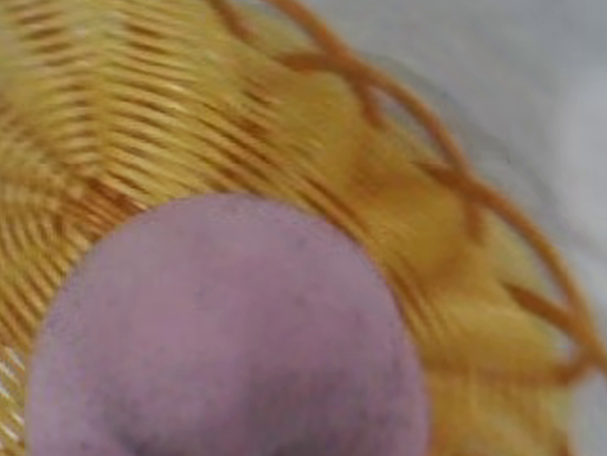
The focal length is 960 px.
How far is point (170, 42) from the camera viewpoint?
0.210 meters

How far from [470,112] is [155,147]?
0.251 feet

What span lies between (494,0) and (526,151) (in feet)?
0.118

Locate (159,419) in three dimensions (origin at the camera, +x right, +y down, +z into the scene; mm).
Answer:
(-17, 23, 113)

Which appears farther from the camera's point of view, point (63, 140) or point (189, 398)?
point (63, 140)

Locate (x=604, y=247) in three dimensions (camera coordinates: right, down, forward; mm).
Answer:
(70, 5, 236)

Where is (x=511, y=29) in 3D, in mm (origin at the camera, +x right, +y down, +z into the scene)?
(48, -46, 236)

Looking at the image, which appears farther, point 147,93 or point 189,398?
point 147,93

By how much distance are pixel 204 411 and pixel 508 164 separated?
14.3 cm

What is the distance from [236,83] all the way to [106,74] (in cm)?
2.9

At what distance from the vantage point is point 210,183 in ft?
0.691

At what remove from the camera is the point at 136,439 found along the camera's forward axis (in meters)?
0.113

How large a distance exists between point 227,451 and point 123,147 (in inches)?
4.60

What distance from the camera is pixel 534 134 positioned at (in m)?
0.237

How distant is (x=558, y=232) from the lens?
0.236 metres

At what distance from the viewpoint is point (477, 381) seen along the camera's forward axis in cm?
20.3

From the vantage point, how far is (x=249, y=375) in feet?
0.381

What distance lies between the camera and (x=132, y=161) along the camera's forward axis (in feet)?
0.703

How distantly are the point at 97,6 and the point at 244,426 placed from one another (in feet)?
0.411

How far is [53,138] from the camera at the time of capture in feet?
0.709
